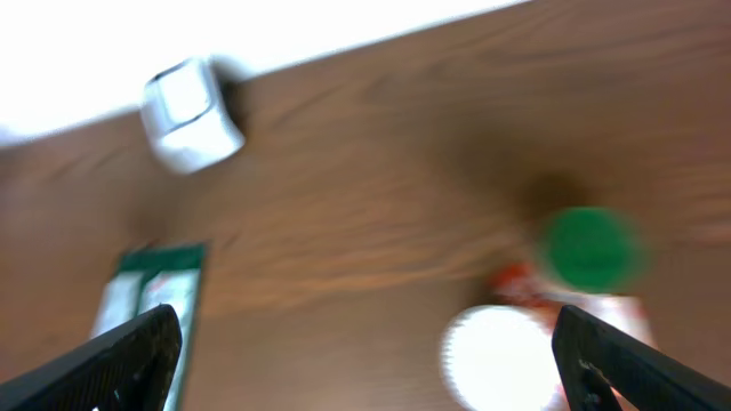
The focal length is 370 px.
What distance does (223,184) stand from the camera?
19.89 inches

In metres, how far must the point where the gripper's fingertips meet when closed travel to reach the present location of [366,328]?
0.306

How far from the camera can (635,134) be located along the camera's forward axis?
39.1 cm

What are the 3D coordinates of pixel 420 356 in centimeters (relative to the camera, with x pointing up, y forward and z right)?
(-15.0, 36.2, 5.8)

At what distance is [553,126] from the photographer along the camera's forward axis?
41.8 cm

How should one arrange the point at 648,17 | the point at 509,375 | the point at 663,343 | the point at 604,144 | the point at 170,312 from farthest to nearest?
the point at 648,17 → the point at 604,144 → the point at 663,343 → the point at 509,375 → the point at 170,312

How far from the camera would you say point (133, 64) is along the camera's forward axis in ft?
1.733

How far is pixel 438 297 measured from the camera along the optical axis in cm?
37.9

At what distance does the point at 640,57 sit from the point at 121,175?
2.338 feet

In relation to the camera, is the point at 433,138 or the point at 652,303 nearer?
the point at 652,303

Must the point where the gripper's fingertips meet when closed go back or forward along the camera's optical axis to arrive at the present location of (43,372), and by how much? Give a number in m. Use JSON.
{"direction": "back", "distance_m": 0.030}

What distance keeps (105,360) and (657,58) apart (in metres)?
0.552

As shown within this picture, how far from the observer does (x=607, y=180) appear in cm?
38.0

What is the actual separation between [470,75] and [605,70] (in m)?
0.153

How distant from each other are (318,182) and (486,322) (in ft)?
0.870

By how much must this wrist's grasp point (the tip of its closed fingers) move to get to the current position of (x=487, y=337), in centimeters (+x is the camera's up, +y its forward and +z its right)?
(-6.7, 18.7, 9.6)

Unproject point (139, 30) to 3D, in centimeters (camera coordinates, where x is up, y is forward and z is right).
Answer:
(22.7, 47.9, -29.0)

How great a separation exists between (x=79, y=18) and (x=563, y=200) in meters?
0.611

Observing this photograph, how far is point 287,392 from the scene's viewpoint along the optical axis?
0.382 metres

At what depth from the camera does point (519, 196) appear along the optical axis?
397mm

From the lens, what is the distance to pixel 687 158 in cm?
36.9

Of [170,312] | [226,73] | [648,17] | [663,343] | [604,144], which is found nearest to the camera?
[170,312]

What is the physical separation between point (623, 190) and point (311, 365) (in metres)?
0.367

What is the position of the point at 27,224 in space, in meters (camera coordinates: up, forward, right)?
(-0.032, 0.575, -0.523)

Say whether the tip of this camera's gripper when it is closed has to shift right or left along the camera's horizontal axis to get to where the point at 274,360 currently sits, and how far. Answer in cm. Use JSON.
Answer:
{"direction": "left", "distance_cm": 9.4}

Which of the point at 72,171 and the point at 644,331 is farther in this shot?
the point at 72,171

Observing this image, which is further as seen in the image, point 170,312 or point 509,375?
point 509,375
